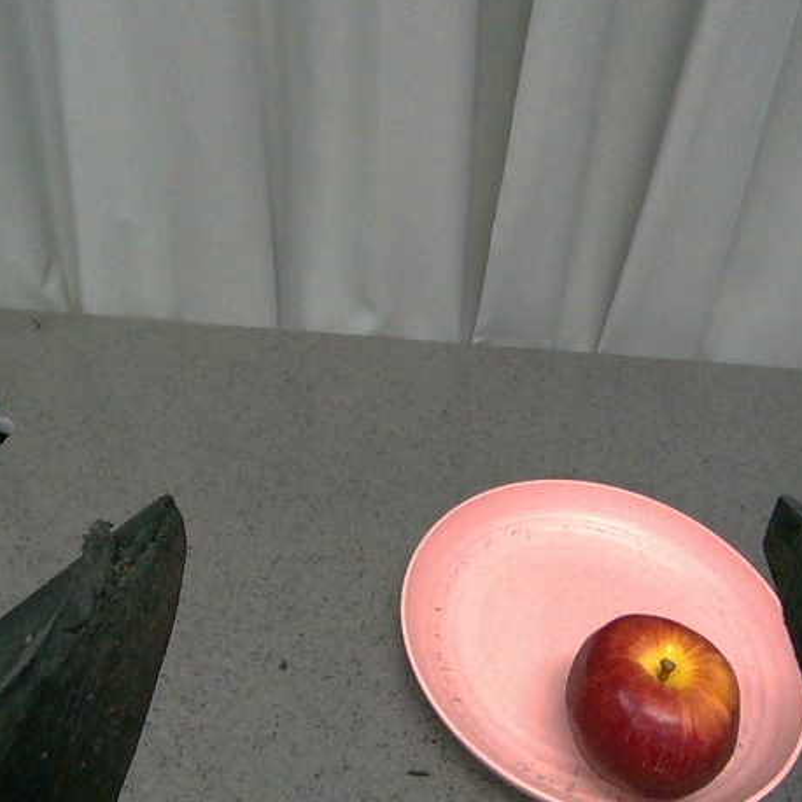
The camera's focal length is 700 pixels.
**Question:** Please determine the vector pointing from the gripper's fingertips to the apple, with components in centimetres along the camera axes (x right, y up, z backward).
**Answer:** (9.9, -11.4, -20.4)

